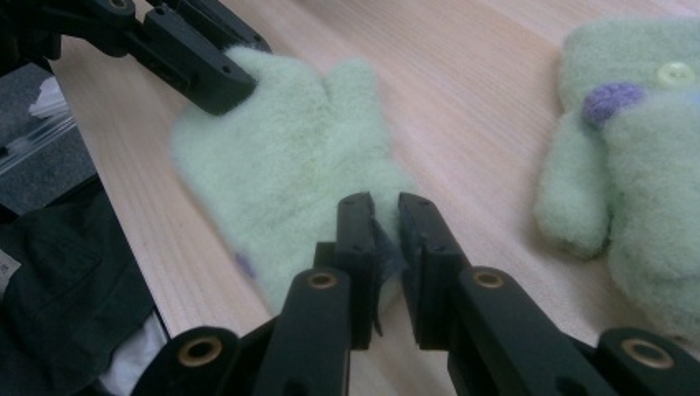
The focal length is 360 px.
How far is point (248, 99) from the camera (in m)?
0.117
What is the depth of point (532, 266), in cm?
11.3
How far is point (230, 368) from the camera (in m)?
0.050
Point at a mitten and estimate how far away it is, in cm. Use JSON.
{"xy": [289, 155], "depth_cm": 10.1}
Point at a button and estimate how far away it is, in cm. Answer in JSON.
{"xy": [676, 75], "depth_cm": 11.6}
